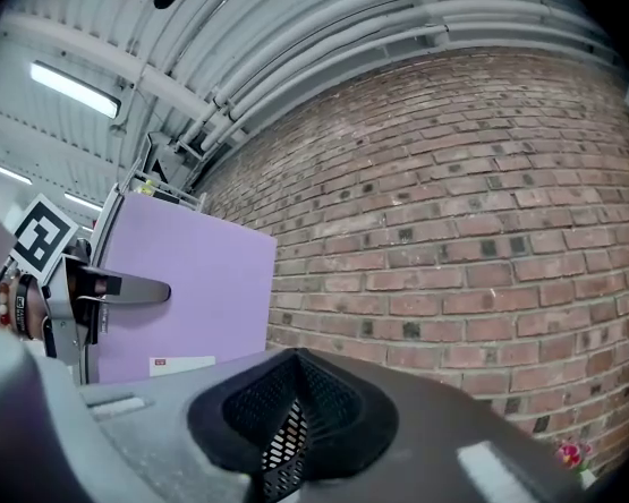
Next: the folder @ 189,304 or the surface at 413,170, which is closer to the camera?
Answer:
the folder @ 189,304
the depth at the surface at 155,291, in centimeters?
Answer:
14.9 centimeters
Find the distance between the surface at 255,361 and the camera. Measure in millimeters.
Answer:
83 millimeters
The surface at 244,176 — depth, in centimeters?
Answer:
109.3 centimeters
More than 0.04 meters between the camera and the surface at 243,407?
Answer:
yes
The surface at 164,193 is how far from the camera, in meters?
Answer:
0.591 meters
